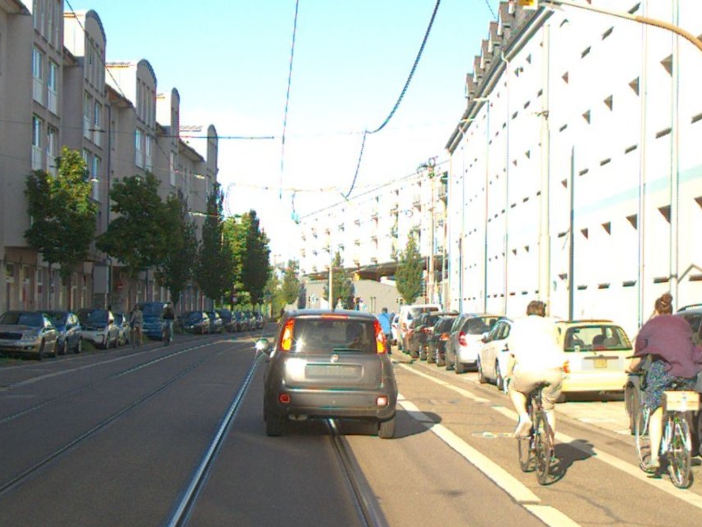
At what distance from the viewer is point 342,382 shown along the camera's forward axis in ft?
50.7

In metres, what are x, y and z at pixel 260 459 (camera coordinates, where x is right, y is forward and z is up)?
(-0.94, 13.51, -1.94)

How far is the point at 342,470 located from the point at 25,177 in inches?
1658

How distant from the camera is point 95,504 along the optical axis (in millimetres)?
10291

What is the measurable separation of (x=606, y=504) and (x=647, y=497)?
78 cm

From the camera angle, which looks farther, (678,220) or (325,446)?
(678,220)

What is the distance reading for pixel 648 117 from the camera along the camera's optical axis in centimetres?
2998

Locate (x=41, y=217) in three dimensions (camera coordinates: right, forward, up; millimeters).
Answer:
(-12189, 51277, 1718)

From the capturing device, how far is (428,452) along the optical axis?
14975 mm

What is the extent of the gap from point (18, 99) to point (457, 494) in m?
44.4

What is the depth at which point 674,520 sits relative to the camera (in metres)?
10.4

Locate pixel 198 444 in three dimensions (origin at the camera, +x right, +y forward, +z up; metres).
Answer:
(-1.74, 14.87, -1.97)

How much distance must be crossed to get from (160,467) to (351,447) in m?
2.71

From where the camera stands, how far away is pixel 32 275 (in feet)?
190

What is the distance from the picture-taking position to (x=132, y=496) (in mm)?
10595

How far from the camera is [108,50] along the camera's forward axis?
70033 millimetres

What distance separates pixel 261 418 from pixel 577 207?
20534 mm

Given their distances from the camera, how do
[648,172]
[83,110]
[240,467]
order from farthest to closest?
[83,110]
[648,172]
[240,467]

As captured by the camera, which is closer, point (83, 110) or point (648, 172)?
point (648, 172)

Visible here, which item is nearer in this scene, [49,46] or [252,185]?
[49,46]

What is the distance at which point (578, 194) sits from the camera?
3725cm

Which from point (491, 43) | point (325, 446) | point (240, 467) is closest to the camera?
point (240, 467)

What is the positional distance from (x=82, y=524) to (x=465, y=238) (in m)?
59.2
